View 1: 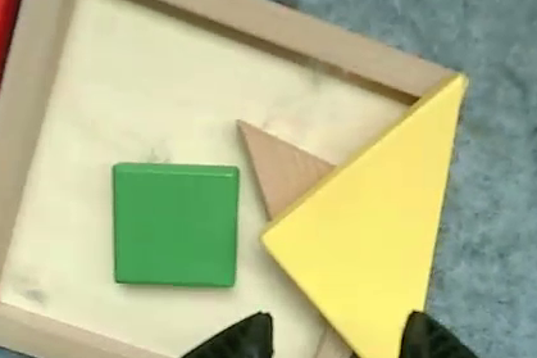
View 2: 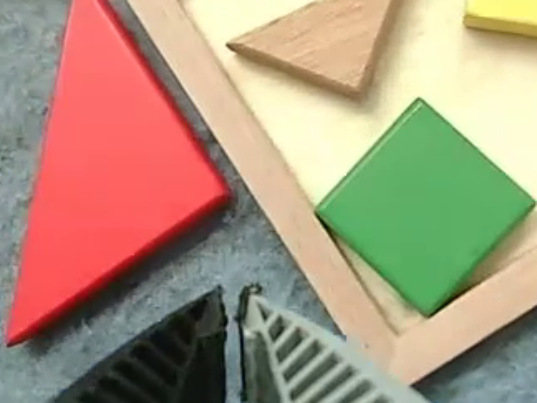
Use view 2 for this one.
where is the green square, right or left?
right

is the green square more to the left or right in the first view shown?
left

